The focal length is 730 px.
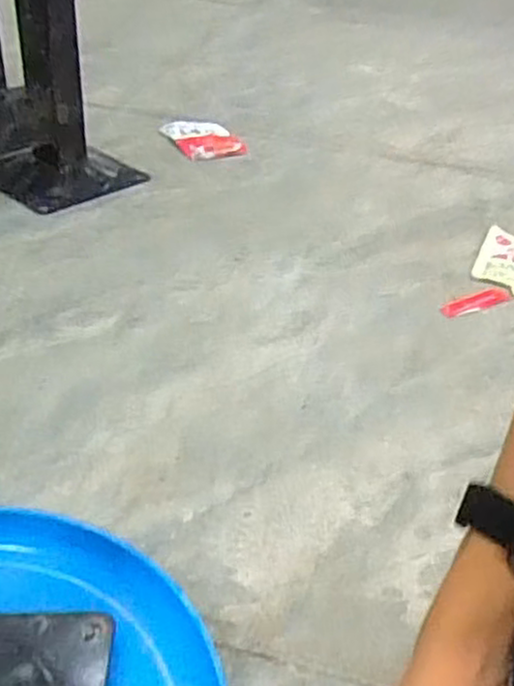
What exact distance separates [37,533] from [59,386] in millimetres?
165

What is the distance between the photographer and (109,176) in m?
0.927

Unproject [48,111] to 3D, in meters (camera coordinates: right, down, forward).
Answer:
(-0.243, -0.271, 0.864)

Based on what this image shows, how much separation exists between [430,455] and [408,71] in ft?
3.239

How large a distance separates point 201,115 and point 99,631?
88.4 cm

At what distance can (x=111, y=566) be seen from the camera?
0.451 metres

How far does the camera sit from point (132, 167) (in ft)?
3.119

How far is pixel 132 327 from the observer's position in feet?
2.195

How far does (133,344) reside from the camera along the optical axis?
0.652 meters

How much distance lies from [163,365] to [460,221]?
0.454 metres

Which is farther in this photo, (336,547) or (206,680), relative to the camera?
(336,547)

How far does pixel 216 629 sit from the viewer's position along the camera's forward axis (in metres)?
0.441

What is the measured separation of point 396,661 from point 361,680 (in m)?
0.025

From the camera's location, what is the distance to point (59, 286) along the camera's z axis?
0.730 m

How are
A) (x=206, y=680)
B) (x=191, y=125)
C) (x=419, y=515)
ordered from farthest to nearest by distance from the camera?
(x=191, y=125)
(x=419, y=515)
(x=206, y=680)

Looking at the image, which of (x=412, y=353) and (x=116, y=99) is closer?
(x=412, y=353)

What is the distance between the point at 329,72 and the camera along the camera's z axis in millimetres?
1339

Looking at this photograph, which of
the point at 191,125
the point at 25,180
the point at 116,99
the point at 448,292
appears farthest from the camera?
the point at 116,99

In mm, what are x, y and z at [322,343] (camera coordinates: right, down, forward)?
(60, 0, 670)

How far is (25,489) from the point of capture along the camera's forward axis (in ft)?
1.697

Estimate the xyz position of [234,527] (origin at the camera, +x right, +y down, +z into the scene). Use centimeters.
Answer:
(-1.5, 12.4, 50.1)

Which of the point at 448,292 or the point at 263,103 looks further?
the point at 263,103

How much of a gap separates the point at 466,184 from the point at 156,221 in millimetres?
435
